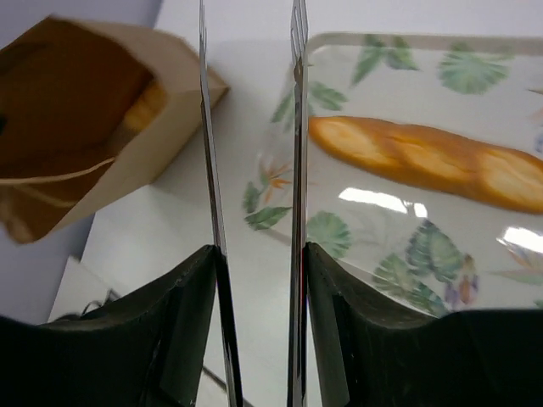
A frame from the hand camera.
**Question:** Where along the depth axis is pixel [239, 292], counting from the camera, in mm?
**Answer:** approximately 518 mm

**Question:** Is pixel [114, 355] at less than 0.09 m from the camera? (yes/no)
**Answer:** yes

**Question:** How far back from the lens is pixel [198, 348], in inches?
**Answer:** approximately 4.5 in

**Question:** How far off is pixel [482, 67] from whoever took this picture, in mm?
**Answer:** approximately 373 mm

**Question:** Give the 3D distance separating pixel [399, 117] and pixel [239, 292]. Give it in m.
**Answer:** approximately 0.337 m

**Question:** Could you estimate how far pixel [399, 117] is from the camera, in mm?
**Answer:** approximately 416 mm

